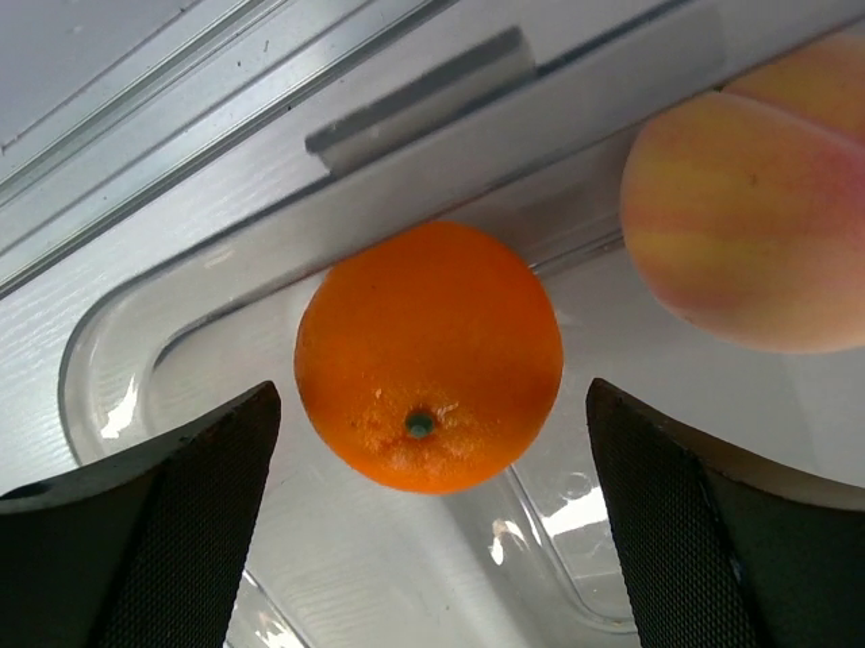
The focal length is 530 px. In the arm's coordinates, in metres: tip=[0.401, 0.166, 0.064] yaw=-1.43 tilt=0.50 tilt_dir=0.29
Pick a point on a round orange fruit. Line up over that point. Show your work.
Round orange fruit: at (427, 351)
Where the gripper would land: (430, 390)
Gap right in the image ≈ 0.002 m
Gap up in the image ≈ 0.022 m
Image right, in the arm's axes = (cos(yaw), sin(yaw)) = (cos(-1.43), sin(-1.43)) = (0.140, -0.990)
Image up, in the arm's axes = (-sin(yaw), cos(yaw)) = (0.990, 0.140)
Move = gap right · image right + gap up · image up = 0.002 · (0.140, -0.990) + 0.022 · (0.990, 0.140) = (0.022, 0.001) m
Target = tip + move = (0.401, 0.166) + (0.022, 0.001) = (0.423, 0.167) m
Distance to move = √(0.022² + 0.001²) = 0.022 m
Already lined up (within 0.02 m)? 0.022 ≥ 0.02, so no
